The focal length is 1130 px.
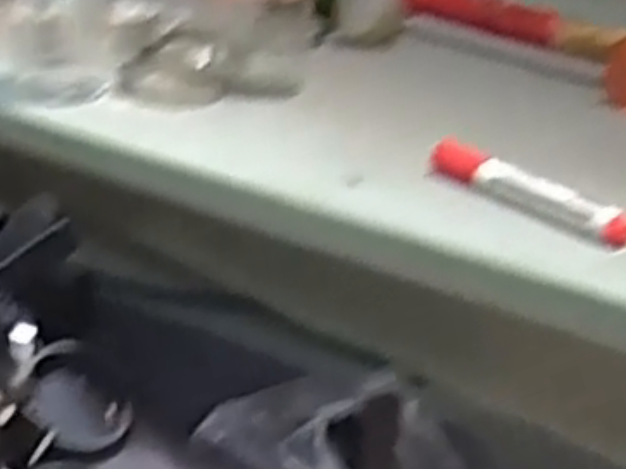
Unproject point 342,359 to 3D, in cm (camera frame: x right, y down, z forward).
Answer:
(2.0, 9.0, 81.0)

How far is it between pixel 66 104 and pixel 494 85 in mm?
352

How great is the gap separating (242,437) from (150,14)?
337 millimetres

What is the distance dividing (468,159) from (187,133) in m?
0.19

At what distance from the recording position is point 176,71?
823mm

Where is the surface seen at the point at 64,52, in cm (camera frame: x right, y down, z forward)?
(-14.2, -10.3, 64.3)

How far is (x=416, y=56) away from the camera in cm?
95.4

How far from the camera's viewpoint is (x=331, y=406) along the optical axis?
66.7cm

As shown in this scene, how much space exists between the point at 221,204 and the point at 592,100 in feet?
1.28

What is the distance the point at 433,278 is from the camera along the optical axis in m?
0.59

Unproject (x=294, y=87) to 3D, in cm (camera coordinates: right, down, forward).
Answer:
(-1.4, -10.2, 80.1)

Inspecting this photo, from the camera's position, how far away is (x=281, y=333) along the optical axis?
83.1 centimetres

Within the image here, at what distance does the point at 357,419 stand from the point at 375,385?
2.9cm

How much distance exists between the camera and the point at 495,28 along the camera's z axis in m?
0.94

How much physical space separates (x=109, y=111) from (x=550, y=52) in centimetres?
37.4

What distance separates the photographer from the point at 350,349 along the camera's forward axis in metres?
0.80

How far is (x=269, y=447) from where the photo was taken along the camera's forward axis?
65.8 cm

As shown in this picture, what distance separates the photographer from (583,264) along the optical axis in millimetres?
665
